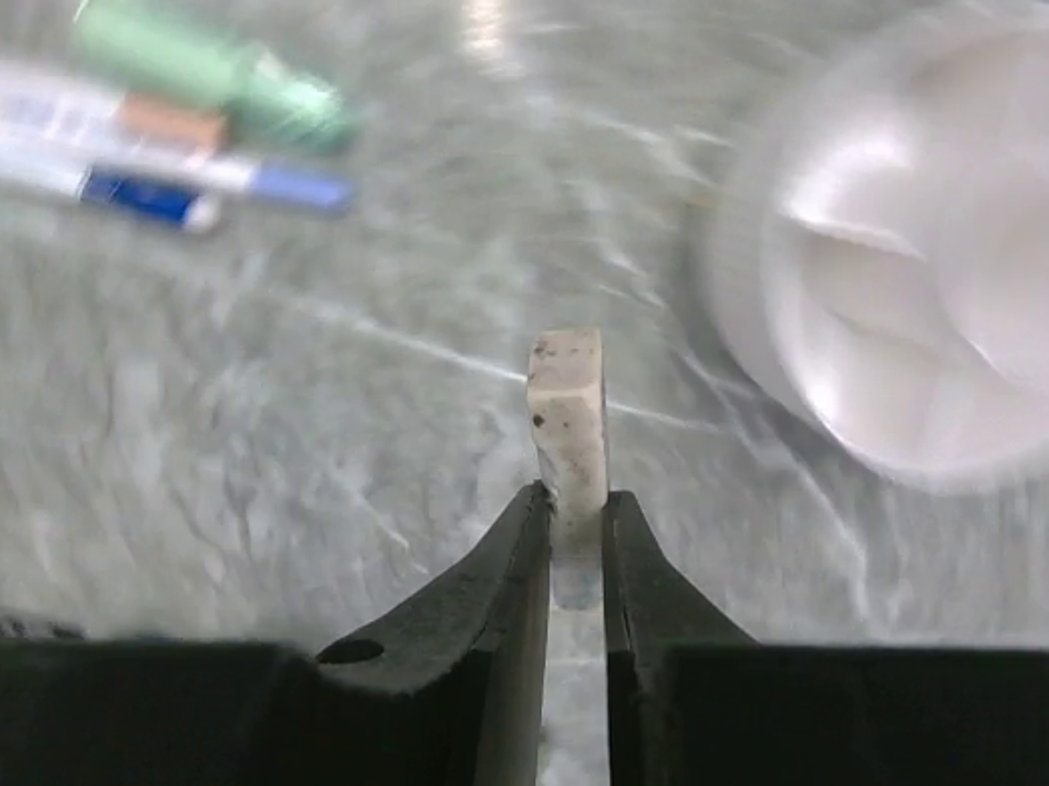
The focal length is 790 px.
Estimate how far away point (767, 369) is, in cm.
28.9
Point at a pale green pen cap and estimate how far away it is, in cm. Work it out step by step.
Location: (129, 33)
Edges: (200, 108), (231, 36)
Size in the image = sqrt((231 - 200)**2 + (108 - 36)**2) = 78 px
Real size ~ 2.6 cm
Distance from the camera = focal length * real size / size in the image = 790 * 2.6 / 78 = 26.3 cm
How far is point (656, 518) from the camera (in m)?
0.356
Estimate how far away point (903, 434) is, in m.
0.267
